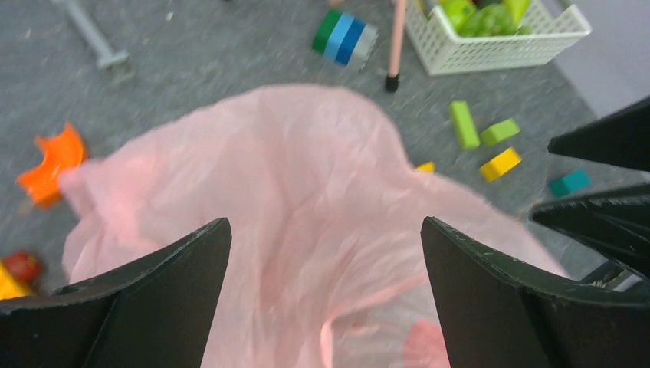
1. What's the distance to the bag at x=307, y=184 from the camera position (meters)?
0.301 m
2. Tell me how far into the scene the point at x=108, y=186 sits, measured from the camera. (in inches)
9.5 in
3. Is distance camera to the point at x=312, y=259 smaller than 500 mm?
yes
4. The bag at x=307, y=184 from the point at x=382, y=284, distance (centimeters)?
10.8 cm
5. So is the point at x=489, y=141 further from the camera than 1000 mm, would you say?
no
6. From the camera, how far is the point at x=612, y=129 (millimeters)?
251 mm
